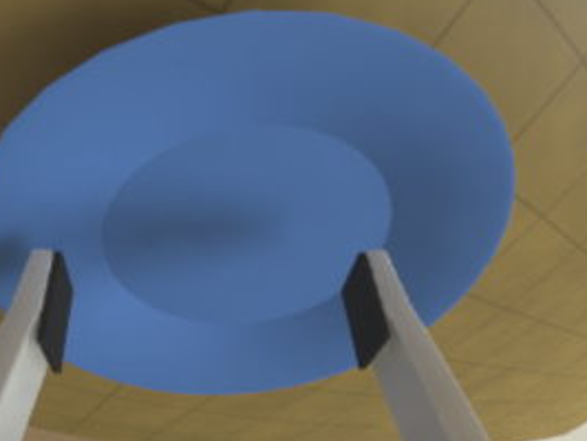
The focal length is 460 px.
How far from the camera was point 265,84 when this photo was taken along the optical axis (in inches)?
3.92

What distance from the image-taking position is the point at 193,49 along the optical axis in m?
0.083

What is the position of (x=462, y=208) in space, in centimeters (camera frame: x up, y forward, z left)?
(0.3, 14.2, -5.4)

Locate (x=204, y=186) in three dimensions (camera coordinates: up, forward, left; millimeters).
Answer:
(10, 127, 25)

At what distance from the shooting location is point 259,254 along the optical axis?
0.505 ft

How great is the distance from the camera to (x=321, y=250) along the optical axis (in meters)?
0.158

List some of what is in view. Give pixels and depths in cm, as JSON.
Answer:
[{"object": "plate", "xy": [243, 195], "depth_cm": 13.3}]

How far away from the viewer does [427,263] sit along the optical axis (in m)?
0.164

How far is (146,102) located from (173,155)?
0.025 m

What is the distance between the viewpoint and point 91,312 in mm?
152

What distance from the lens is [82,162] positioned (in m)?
0.104

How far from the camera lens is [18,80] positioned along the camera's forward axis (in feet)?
0.312
